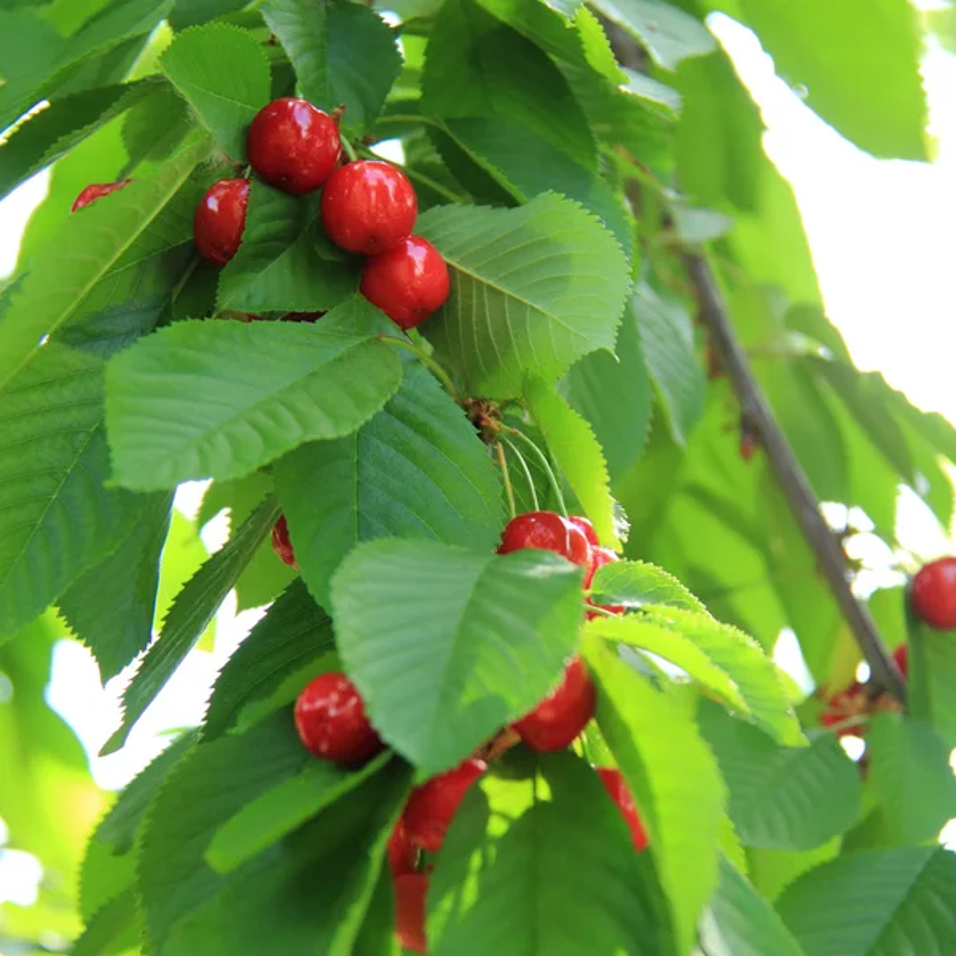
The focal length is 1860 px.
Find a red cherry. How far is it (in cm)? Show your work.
Position in the image: (560, 713)
Endpoints: (532, 749), (588, 676)
Size in pixels = √((588 − 532)² + (749 − 676)²) = 92 px
True size ≈ 1.9 cm
Depth = focal length × true size / size in pixels = 1860 × 1.9 / 92 = 38.4 cm
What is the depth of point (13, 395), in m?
0.431
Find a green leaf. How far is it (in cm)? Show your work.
Position in the image: (238, 395)
Endpoints: (110, 424), (397, 357)
Size in pixels = √((397 − 110)² + (424 − 357)²) = 295 px
True size ≈ 6.1 cm
Depth = focal length × true size / size in pixels = 1860 × 6.1 / 295 = 38.5 cm
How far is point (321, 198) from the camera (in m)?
0.467
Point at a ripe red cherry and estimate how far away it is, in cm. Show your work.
Position in the image: (368, 206)
Endpoints: (322, 211), (416, 201)
Size in pixels = √((416 − 322)² + (211 − 201)²) = 95 px
True size ≈ 2.3 cm
Depth = focal length × true size / size in pixels = 1860 × 2.3 / 95 = 45.0 cm
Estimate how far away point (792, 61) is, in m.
0.669
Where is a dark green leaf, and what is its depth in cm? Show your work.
Position in the image: (191, 617)
Endpoints: (102, 751), (271, 499)
Size in pixels = √((271 − 102)² + (751 − 499)²) = 303 px
True size ≈ 7.3 cm
Depth = focal length × true size / size in pixels = 1860 × 7.3 / 303 = 44.8 cm
